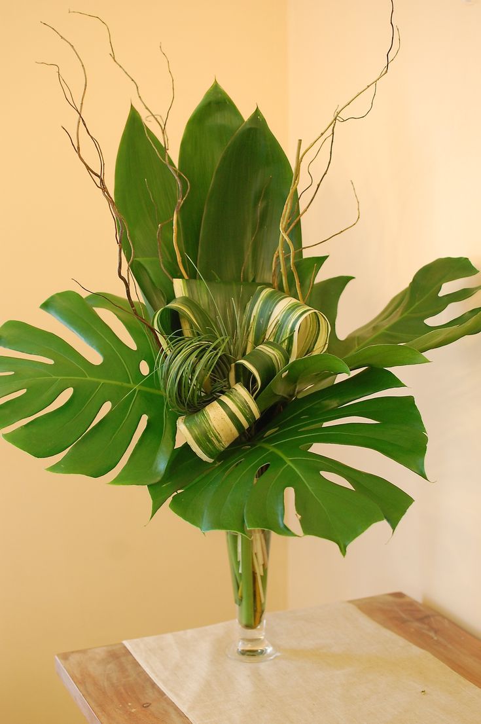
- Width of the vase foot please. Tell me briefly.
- The vase foot is roughly 7 cm across.
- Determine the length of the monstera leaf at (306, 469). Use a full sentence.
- End to end, the monstera leaf at (306, 469) spans about 37 cm.
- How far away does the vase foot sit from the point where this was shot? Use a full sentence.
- By my estimate, the vase foot is 164 cm from the camera.
